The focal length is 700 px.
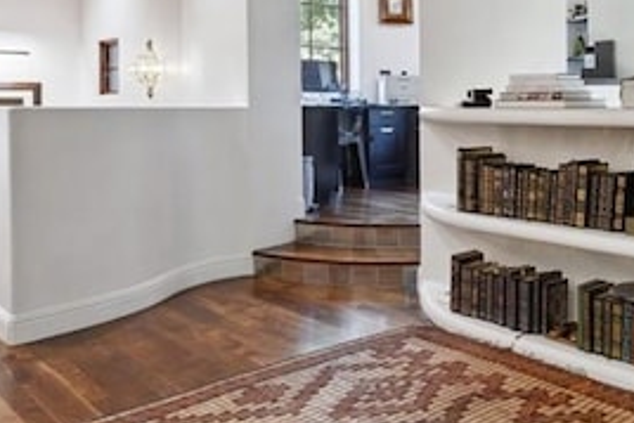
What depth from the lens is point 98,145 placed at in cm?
416

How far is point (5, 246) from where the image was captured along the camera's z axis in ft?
13.0

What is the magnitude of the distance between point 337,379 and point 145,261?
182 cm

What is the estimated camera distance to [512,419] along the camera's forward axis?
258 centimetres

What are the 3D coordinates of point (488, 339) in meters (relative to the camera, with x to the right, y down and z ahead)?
(0.82, 0.60, 3.32)

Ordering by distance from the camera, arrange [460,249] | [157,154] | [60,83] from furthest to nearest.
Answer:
[60,83]
[157,154]
[460,249]

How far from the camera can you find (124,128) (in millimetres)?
4299

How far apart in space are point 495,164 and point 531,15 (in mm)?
1006

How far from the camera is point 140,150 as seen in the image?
441cm

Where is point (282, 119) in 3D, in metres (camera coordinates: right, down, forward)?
(-0.22, -0.67, 5.08)

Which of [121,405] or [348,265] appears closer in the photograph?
[121,405]

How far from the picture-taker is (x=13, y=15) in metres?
7.90

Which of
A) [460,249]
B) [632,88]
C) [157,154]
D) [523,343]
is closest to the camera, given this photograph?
[632,88]

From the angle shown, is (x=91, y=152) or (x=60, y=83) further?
(x=60, y=83)

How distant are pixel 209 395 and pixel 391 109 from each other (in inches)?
177

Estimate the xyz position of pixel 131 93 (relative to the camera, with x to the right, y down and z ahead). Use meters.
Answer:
(-1.74, -1.19, 7.24)

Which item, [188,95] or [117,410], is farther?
[188,95]

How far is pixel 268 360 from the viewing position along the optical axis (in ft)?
11.2

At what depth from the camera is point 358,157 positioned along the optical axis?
6973 millimetres

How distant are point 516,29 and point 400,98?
3.61 m

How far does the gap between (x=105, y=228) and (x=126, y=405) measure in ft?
4.70

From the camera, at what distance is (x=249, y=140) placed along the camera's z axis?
499 cm

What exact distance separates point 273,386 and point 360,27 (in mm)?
5360
